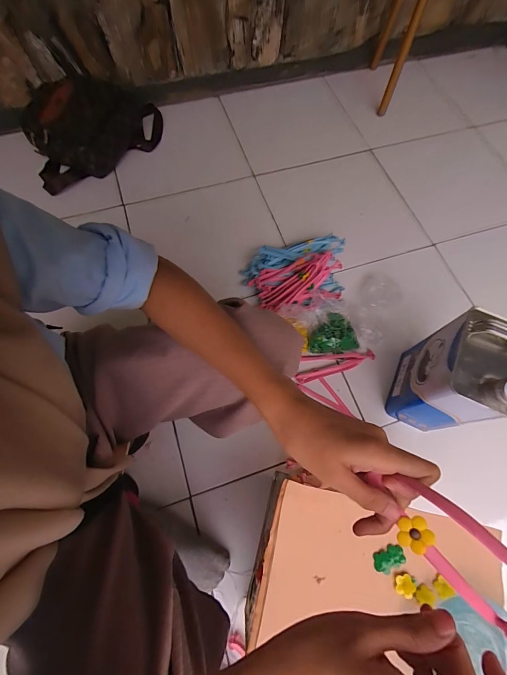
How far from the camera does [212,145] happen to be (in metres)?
1.02

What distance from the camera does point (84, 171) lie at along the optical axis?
2.779 ft

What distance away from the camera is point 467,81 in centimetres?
109.3

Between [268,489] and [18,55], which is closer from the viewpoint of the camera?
[268,489]

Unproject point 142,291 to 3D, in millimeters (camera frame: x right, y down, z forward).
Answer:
(-106, -44, 295)

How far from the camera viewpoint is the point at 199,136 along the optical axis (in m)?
1.02

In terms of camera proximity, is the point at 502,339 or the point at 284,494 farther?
the point at 502,339

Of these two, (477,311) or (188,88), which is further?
(188,88)

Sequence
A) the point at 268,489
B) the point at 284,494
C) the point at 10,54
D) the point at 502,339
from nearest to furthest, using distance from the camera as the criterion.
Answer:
the point at 284,494, the point at 502,339, the point at 268,489, the point at 10,54

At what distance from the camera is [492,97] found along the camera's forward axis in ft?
3.42

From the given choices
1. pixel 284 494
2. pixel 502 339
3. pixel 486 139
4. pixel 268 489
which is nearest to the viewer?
pixel 284 494

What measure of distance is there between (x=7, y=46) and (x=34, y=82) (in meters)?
0.08

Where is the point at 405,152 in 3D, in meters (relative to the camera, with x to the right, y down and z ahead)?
(0.486, -0.593, 0.982)

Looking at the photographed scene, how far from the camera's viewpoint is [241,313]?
1.086 feet

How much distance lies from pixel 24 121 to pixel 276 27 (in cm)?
77.2

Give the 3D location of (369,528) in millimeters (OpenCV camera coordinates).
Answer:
(85, 140, 225)

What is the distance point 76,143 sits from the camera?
817 millimetres

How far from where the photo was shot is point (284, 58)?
1.01 meters

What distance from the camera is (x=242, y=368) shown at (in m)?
0.26

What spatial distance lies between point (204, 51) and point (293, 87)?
1.010 ft

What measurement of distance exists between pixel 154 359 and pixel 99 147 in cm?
81.5

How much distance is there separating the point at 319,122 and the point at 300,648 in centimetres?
117.7

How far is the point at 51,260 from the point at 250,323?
17.9 cm
